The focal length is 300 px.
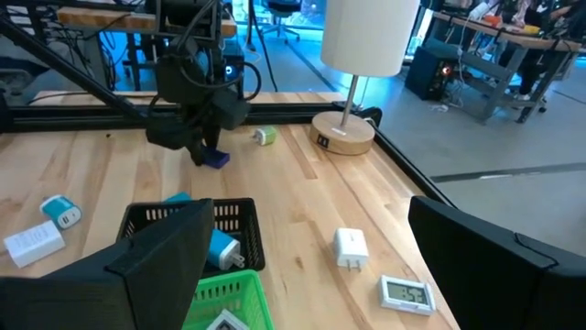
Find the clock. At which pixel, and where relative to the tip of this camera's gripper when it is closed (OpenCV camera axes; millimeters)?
[217,159], offset (-141, -26, 421)

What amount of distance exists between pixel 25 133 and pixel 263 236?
48.8 centimetres

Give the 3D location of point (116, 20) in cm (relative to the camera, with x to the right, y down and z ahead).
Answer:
(-79.3, -64.7, 134.7)

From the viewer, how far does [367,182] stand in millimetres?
551

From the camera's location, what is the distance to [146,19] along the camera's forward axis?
1.373 meters

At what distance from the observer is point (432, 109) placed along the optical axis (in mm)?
3209

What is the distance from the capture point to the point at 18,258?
12.78 inches

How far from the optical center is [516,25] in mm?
2927

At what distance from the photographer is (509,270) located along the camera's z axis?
6.6cm

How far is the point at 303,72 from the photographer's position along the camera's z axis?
11.617 feet

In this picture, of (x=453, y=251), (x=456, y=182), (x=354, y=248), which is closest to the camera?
(x=453, y=251)

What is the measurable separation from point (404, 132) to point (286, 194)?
2417 millimetres

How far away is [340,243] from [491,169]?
245.8 centimetres

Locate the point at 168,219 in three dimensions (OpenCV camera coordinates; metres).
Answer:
(-0.035, 0.016, 0.086)

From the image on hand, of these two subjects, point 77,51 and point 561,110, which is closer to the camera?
point 77,51

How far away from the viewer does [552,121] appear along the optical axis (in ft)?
10.967

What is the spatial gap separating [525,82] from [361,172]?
3.475 m

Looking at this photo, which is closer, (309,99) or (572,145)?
(309,99)
